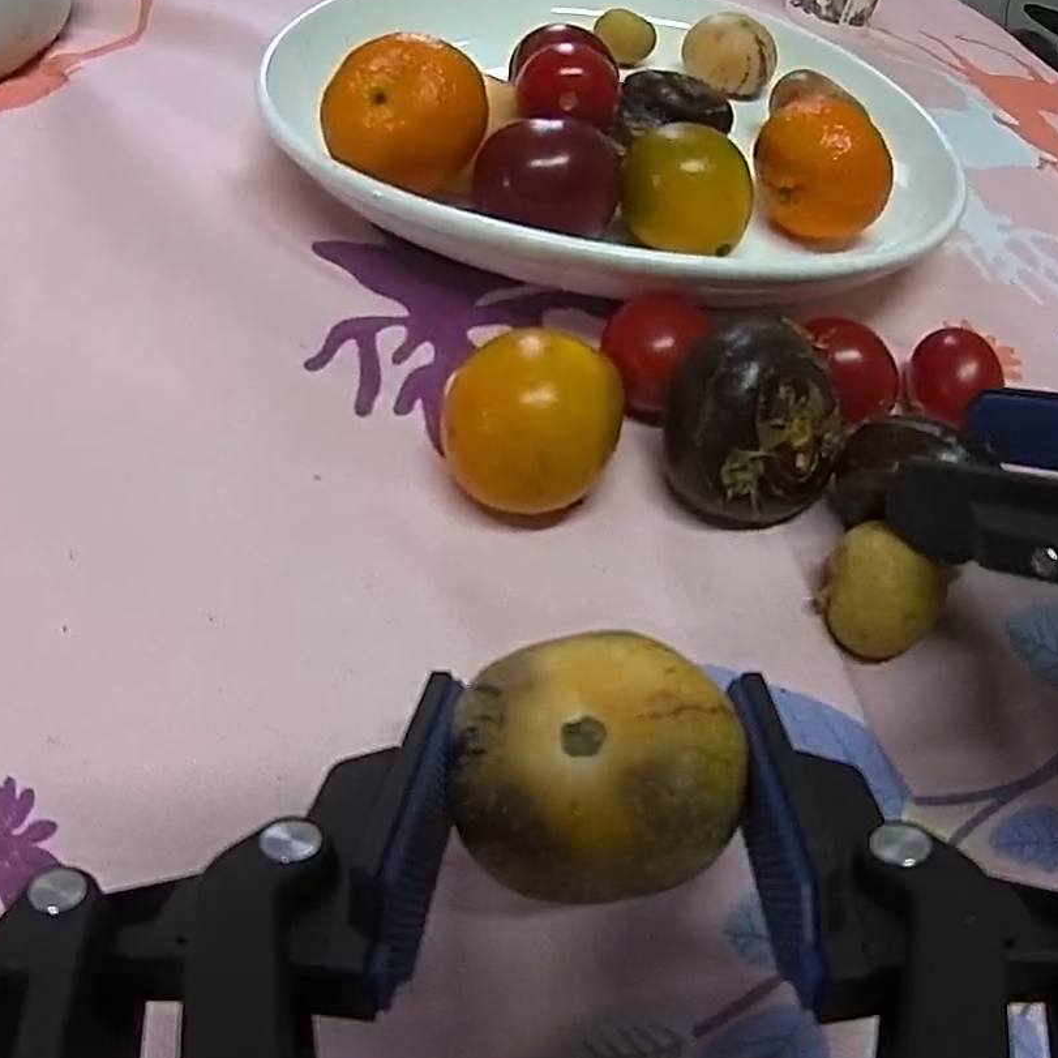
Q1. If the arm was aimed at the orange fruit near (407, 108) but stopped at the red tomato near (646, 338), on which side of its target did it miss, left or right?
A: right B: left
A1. A

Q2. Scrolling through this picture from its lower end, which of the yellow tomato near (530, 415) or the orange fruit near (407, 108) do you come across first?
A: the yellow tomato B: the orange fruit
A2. A

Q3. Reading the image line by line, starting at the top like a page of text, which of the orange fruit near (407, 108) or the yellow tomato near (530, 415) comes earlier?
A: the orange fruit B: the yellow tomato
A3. A

